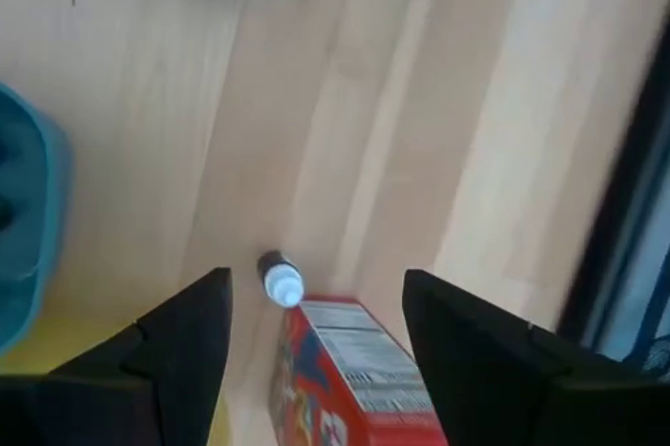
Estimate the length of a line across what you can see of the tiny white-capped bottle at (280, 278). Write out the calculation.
Real span ≈ 1.8 cm
Edges: (266, 293), (294, 265)
Span in the image = √((294 - 266)² + (293 - 265)²) = 40 px
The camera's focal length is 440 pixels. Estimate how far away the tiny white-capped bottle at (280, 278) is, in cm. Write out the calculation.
Depth = focal length × real span / span in the image = 440 × 1.8 / 40 = 19.8 cm
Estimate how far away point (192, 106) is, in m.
0.21
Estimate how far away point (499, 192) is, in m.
0.25
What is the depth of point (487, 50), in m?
0.23
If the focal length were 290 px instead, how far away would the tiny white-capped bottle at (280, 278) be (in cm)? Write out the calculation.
Depth = focal length × real span / span in the image = 290 × 1.8 / 40 = 13.1 cm
